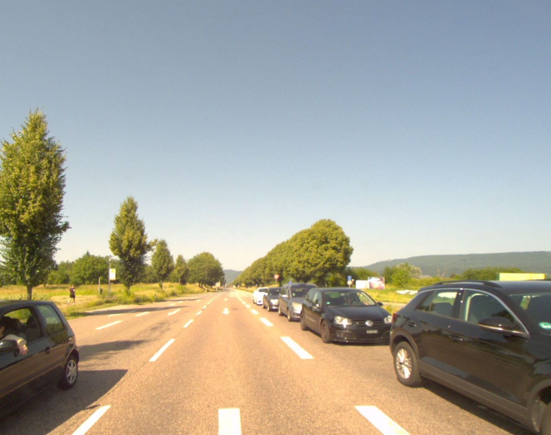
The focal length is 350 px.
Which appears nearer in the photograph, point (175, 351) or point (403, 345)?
point (403, 345)

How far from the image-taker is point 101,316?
61.9 feet

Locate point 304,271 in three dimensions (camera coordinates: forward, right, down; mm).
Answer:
(79649, 6358, 11988)

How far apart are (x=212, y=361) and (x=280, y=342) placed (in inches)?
115

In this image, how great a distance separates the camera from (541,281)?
108ft

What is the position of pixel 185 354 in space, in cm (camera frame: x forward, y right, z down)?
(798, -219, 332)

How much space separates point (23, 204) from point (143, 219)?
21585 mm

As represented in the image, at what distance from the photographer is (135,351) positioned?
8452 mm

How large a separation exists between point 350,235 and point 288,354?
244 feet

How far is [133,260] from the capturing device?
36.3 metres

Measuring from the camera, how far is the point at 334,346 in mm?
8990

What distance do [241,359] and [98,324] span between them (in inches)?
395

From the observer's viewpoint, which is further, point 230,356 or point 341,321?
point 341,321

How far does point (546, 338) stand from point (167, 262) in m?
56.2

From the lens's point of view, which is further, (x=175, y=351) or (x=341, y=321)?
(x=341, y=321)

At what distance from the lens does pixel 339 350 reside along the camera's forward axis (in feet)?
28.1

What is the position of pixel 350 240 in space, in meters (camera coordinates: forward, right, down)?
(80.54, 16.17, 5.29)

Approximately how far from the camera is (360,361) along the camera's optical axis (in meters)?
7.40

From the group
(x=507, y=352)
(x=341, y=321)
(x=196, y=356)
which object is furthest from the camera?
(x=341, y=321)

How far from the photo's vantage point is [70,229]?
771 inches

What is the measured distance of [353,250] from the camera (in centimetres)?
8089

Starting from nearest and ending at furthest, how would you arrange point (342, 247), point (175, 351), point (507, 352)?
1. point (507, 352)
2. point (175, 351)
3. point (342, 247)

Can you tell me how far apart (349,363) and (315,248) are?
233 feet
